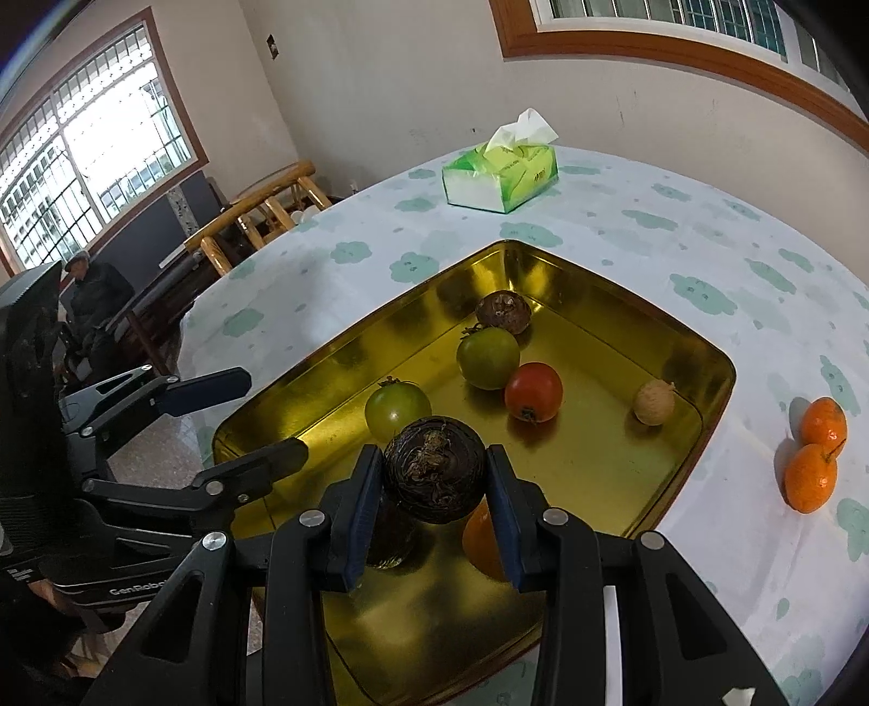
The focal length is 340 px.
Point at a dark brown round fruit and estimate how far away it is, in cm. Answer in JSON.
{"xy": [434, 472], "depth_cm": 10.3}
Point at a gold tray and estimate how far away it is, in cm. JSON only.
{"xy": [597, 462], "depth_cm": 15.4}
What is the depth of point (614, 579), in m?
0.061
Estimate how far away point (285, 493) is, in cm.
18.2
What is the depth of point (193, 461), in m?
1.049
